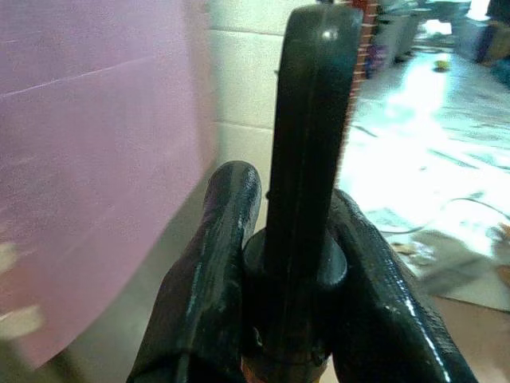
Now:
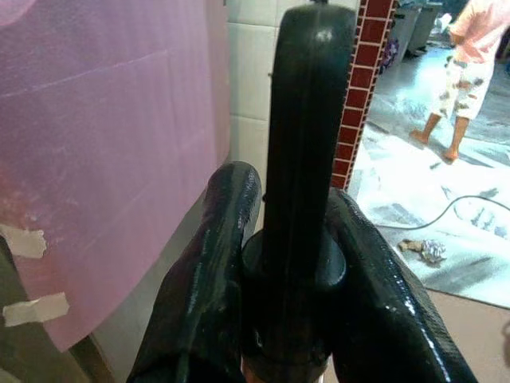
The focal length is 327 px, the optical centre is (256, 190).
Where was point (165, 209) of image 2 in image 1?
[146, 218]
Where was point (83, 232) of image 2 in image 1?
[54, 244]
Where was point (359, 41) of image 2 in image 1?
hidden
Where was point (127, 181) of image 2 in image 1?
[103, 191]
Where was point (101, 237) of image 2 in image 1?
[75, 249]
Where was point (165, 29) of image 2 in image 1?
[141, 36]
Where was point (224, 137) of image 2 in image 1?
[208, 144]
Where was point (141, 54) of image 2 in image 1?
[115, 62]
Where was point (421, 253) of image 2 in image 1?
[412, 256]
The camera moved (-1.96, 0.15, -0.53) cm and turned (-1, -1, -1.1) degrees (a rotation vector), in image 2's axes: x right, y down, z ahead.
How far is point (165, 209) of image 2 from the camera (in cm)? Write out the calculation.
In image 1: (146, 218)
Lens distortion: small
With the camera's turn undone = (146, 218) rotated by (1, 1, 1.1) degrees = (152, 210)
Shift in x = 152 - 165 = -13 px
Pixels from centre = 152 - 256 = -104 px
Depth = (focal length * move right - pixels from centre * move ahead) / shift = (327 * (-1.96) - (-104) * (-0.53)) / (-13) = (-640.92 - 55.12) / (-13) = -696.04 / (-13) = 53.5 cm
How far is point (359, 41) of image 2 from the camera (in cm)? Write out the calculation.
In image 1: hidden, so can't triangulate
Estimated depth ~ 71.1 cm
